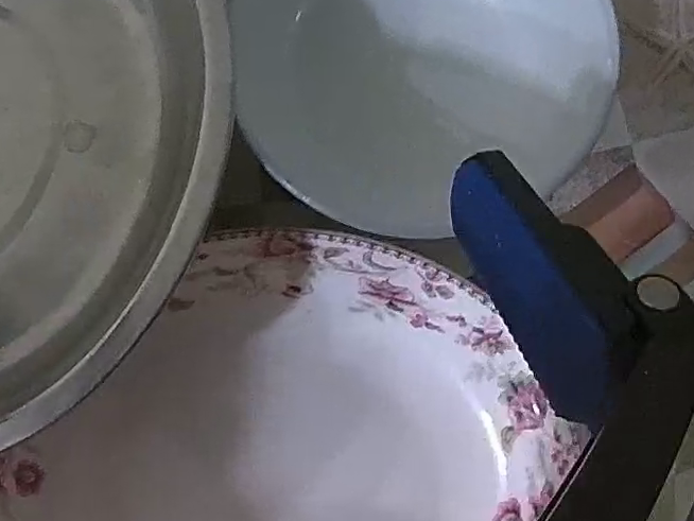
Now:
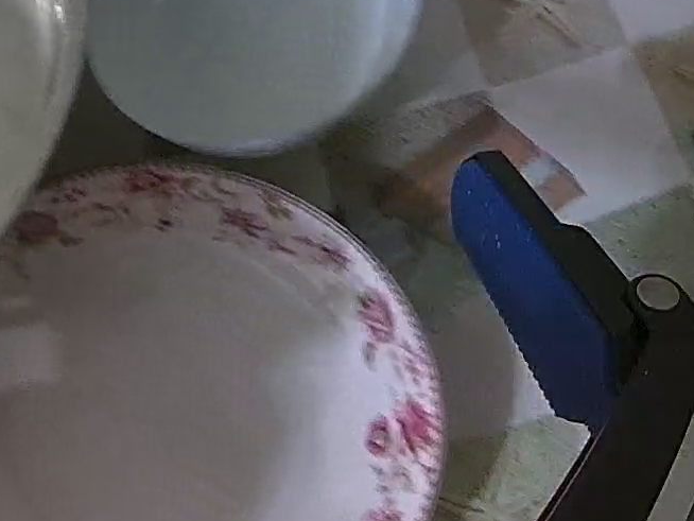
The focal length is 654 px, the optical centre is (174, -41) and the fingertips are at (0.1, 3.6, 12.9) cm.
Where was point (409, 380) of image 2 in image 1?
[552, 469]
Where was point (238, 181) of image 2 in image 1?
[397, 257]
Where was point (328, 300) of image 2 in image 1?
[473, 382]
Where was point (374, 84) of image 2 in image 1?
[570, 154]
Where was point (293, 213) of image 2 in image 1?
[451, 292]
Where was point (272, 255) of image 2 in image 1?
[415, 330]
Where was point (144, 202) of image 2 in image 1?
[276, 268]
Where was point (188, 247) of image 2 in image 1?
[318, 316]
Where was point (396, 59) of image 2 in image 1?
[593, 125]
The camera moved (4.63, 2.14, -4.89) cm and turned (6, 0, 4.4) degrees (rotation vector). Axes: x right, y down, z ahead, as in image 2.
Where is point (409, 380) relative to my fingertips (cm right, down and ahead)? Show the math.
In image 1: (552, 469)
Lens distortion: too large to triangulate
Depth by eye ≈ 14.8 cm
Right of the camera ≈ 6.6 cm
Down from the camera ≈ 11.9 cm
From the fingertips = (right, down, depth) − fingertips = (6.6, 11.9, 14.8) − (0.1, 3.6, 12.9) = (6.5, 8.3, 1.9) cm
If I closed now, would that point be between the fingertips? no
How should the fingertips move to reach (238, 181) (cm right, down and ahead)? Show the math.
In image 1: (397, 257)
Lens distortion: too large to triangulate
Depth by eye ≈ 19.6 cm
Right of the camera ≈ 2.0 cm
Down from the camera ≈ 7.0 cm
From the fingertips = (right, down, depth) − fingertips = (2.0, 7.0, 19.6) − (0.1, 3.6, 12.9) = (1.9, 3.4, 6.7) cm
If I closed now, would that point be between the fingertips? no
